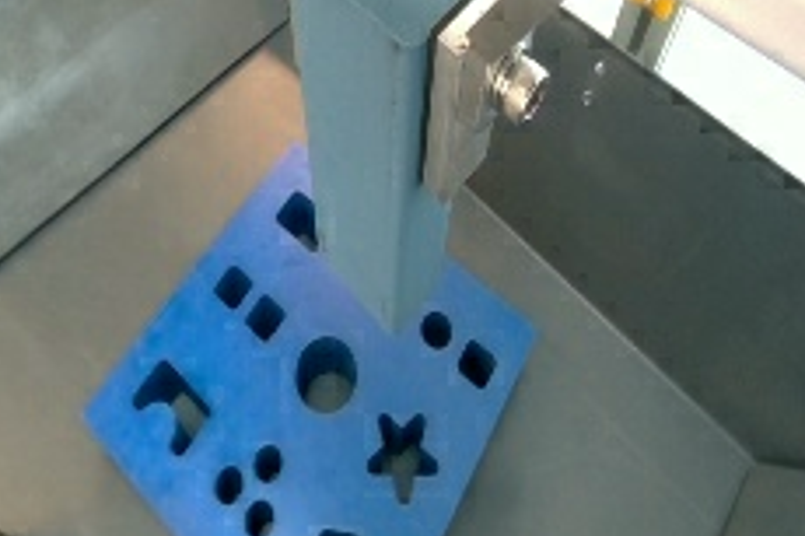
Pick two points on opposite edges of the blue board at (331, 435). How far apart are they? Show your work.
Actual span ≈ 22.3 cm
Edge pixels: (164, 310), (447, 522)
Span in pixels = sqrt((447 - 164)^2 + (522 - 310)^2) = 354 px
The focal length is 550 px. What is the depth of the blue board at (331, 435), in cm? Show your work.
Depth = focal length * actual span / span in pixels = 550 * 22.3 / 354 = 34.6 cm
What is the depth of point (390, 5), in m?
0.108
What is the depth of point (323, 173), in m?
0.161
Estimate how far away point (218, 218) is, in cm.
49.0
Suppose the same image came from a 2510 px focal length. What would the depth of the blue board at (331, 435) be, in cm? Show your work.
Depth = focal length * actual span / span in pixels = 2510 * 22.3 / 354 = 158.1 cm
